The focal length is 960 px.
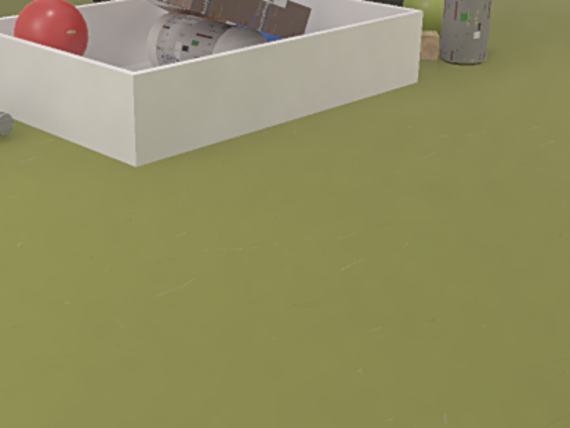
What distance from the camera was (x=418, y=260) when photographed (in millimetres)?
615

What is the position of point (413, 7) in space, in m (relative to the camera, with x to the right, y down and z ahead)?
(0.159, -0.256, 1.196)

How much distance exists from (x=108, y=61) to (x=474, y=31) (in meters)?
0.404

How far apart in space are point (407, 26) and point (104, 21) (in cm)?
31.8

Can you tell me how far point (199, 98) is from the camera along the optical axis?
2.600ft

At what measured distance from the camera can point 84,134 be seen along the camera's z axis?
31.49 inches

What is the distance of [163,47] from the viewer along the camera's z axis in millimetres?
971

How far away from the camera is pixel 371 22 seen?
0.935 meters

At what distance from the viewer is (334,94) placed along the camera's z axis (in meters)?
0.924

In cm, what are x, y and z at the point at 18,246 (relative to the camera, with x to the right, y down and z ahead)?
(-17.3, 2.1, 61.8)

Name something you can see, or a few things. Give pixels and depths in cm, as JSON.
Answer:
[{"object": "can", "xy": [468, 0], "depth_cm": 106.0}]

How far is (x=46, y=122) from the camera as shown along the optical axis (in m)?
0.836

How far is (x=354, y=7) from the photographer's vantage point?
3.424 ft
